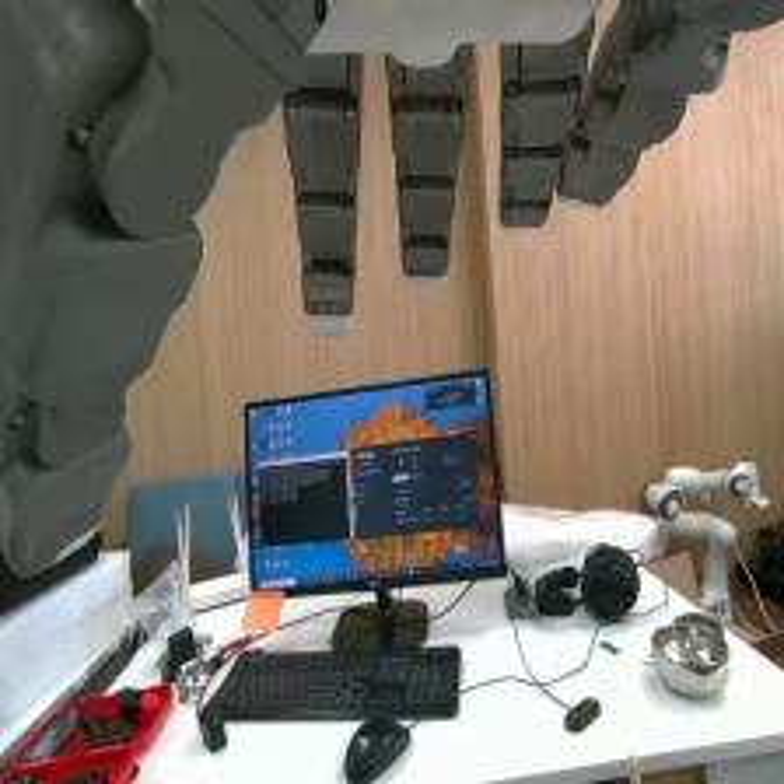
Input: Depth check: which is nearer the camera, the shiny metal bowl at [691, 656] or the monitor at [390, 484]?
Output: the shiny metal bowl
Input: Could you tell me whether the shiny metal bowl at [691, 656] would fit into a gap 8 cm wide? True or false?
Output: false
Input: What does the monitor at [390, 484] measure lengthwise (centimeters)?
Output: about 54.6 cm
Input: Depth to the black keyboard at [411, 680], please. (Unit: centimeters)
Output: about 83.3 cm
